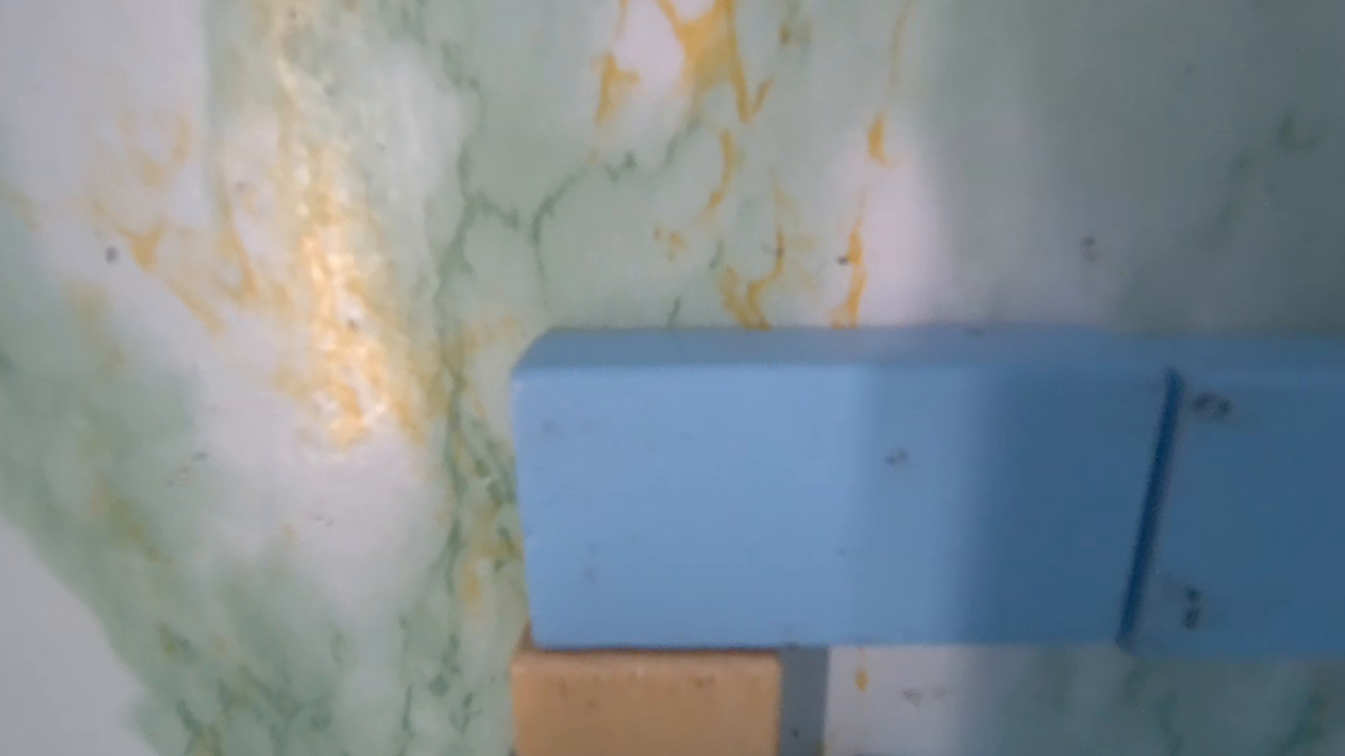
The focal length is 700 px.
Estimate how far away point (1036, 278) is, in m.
0.077
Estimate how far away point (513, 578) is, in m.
0.090
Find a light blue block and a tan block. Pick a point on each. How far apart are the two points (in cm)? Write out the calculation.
Light blue block: pixel (770, 485), depth ≈ 6.8 cm
Tan block: pixel (644, 733), depth ≈ 7.5 cm
Gap in the image plane ≈ 2.8 cm
Depth gap = 7.5 − 6.8 = 0.7 cm
Straight-line distance = √(gap in the image plane² + depth gap²) = √(2.8² + 0.7²) = 2.9 cm
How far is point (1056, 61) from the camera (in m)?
0.071
